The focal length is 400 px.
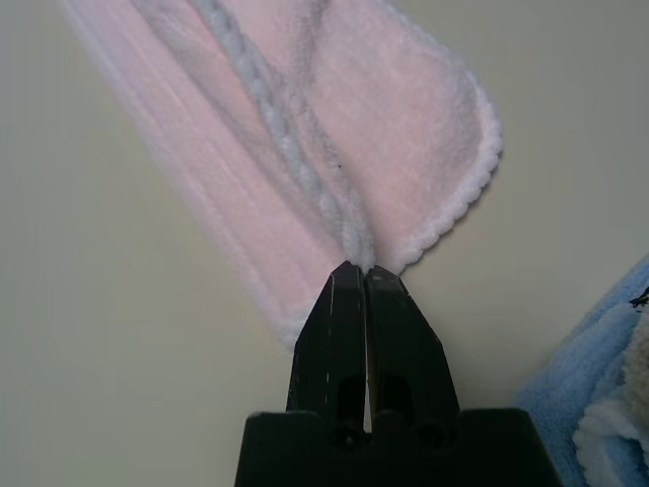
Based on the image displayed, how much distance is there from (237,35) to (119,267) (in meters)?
0.115

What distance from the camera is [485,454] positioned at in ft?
0.197

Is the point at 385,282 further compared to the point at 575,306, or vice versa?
the point at 575,306

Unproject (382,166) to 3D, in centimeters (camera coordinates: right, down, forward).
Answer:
(3.0, -3.6, 18.2)

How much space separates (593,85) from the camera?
20.6 cm

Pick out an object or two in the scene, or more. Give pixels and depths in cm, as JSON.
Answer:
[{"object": "towel", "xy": [303, 151], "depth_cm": 16.1}]

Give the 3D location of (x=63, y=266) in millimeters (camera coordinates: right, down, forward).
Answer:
(-105, 8, 163)

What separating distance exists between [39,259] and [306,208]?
11.3 cm

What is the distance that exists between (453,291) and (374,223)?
1.73 inches

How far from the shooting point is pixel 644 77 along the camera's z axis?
20.9cm

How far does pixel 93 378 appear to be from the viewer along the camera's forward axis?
149 millimetres

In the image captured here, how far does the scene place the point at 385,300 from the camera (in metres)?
0.103

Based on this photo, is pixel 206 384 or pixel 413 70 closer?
pixel 206 384

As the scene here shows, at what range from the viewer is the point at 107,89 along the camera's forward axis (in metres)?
0.186

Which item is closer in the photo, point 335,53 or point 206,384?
point 206,384

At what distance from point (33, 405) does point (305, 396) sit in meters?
0.126

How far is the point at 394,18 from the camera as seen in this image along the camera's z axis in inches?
8.12

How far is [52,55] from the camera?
0.642ft
